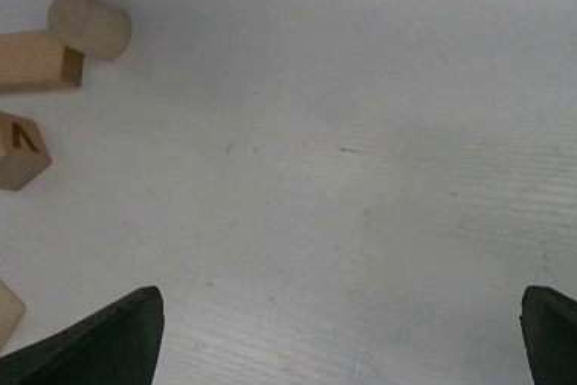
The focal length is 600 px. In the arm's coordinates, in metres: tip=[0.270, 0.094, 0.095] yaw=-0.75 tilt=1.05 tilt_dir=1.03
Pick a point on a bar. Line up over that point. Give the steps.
Bar: pixel (12, 63)
Where the gripper would land: (439, 290)
Gap right in the image ≈ -0.236 m
Gap up in the image ≈ 0.127 m
Image right, in the arm's axes = (cos(yaw), sin(yaw)) = (cos(-0.75), sin(-0.75)) = (0.732, -0.682)
Image up, in the arm's axes = (-sin(yaw), cos(yaw)) = (0.682, 0.732)
Move = gap right × image right + gap up × image up = -0.236 × (0.732, -0.682) + 0.127 × (0.682, 0.732) = (-0.086, 0.254) m
Target = tip + move = (0.270, 0.094) + (-0.086, 0.254) = (0.184, 0.348) m
Distance to move = √((-0.086)² + 0.254²) = 0.268 m
Already lined up (within 0.02 m)? 0.268 ≥ 0.02, so no
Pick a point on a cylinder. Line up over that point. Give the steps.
Cylinder: pixel (89, 22)
Where the gripper would land: (439, 290)
Gap right in the image ≈ -0.172 m
Gap up in the image ≈ 0.136 m
Image right, in the arm's axes = (cos(yaw), sin(yaw)) = (cos(-0.75), sin(-0.75)) = (0.732, -0.682)
Image up, in the arm's axes = (-sin(yaw), cos(yaw)) = (0.682, 0.732)
Move = gap right × image right + gap up × image up = -0.172 × (0.732, -0.682) + 0.136 × (0.682, 0.732) = (-0.033, 0.217) m
Target = tip + move = (0.270, 0.094) + (-0.033, 0.217) = (0.237, 0.311) m
Distance to move = √((-0.033)² + 0.217²) = 0.219 m
Already lined up (within 0.02 m)? 0.219 ≥ 0.02, so no
